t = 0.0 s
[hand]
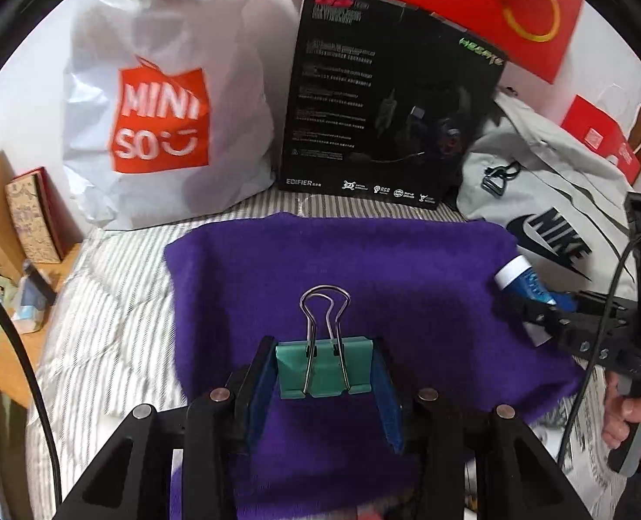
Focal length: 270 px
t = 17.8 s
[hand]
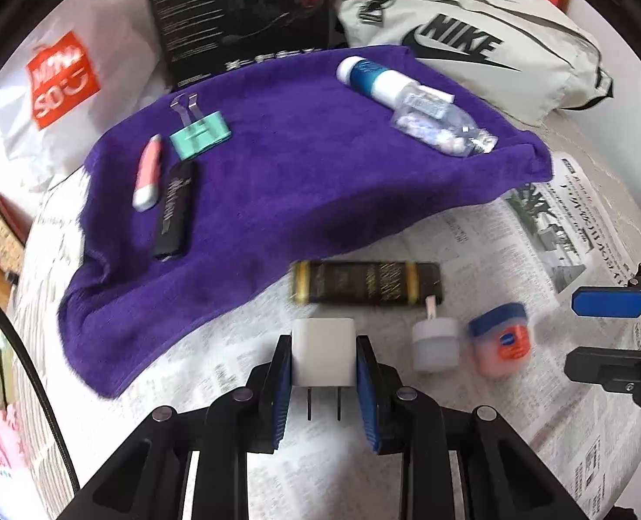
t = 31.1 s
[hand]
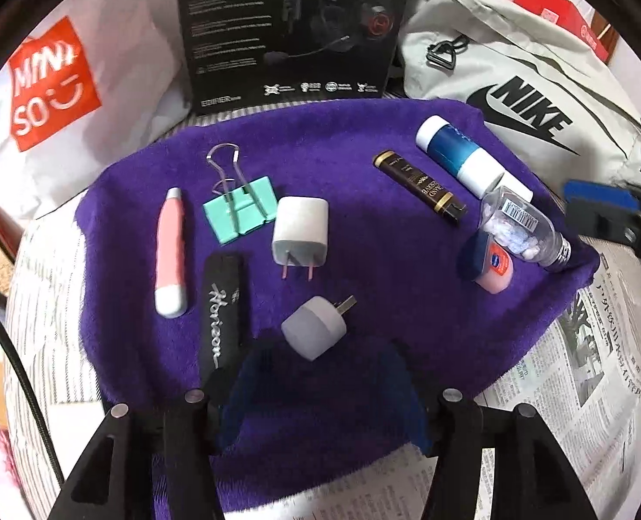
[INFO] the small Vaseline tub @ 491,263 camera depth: 13.6 centimetres
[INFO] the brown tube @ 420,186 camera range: 17.4 centimetres
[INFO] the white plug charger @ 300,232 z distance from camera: 12.7 centimetres
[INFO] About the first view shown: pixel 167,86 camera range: 12.4 centimetres
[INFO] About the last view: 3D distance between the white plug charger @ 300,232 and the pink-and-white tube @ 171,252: 7.3 centimetres
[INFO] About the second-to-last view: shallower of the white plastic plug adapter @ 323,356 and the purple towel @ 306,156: the white plastic plug adapter
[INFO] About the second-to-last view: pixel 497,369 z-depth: 10.1 centimetres
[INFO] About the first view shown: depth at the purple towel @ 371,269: 23.7 centimetres
